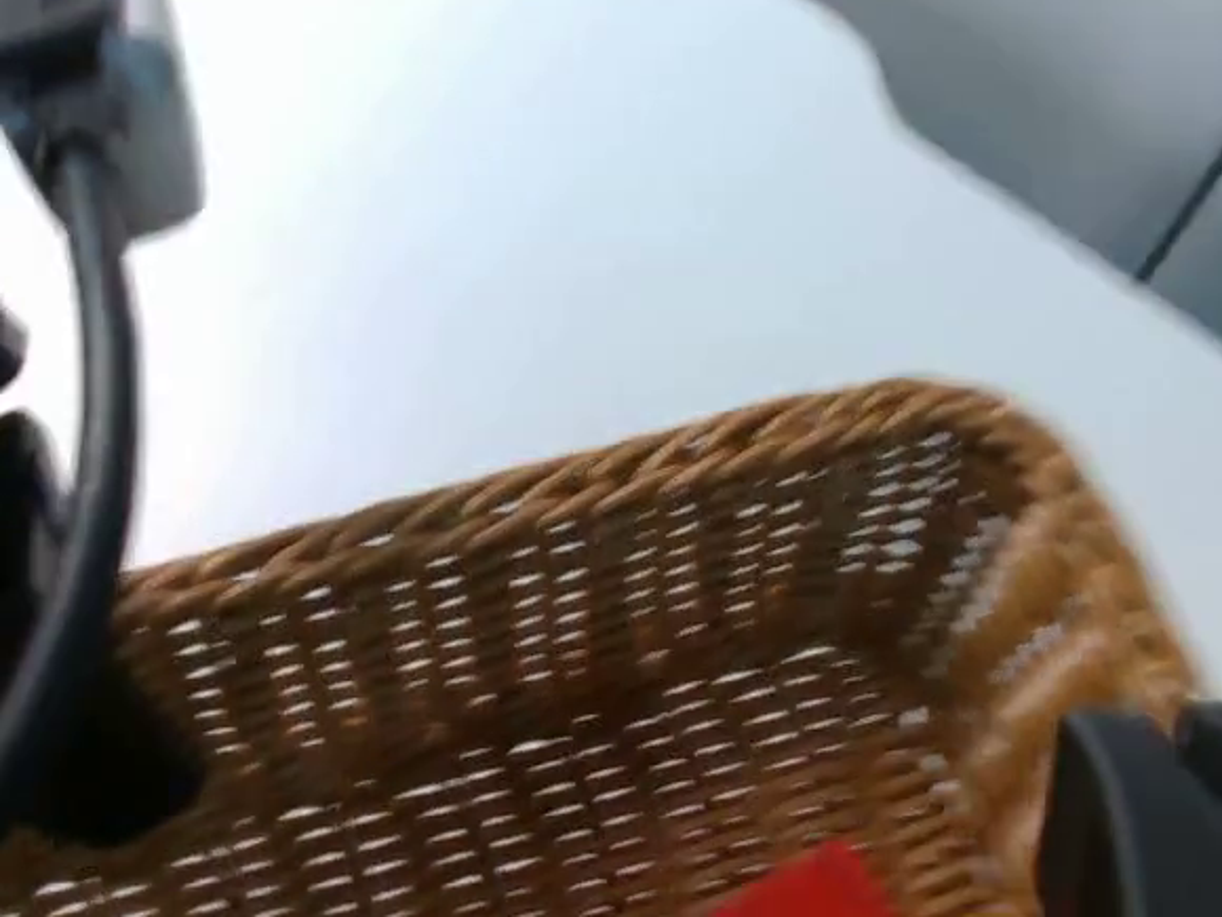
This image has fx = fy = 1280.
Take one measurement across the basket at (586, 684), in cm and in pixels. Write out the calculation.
Actual size ~ 24.0 cm
Edge pixels: (125, 649), (1176, 649)
Size in the image = 1176 - 125 = 1051 px
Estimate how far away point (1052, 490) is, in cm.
32.7
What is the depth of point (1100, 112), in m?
0.54
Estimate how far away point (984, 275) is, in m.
0.48
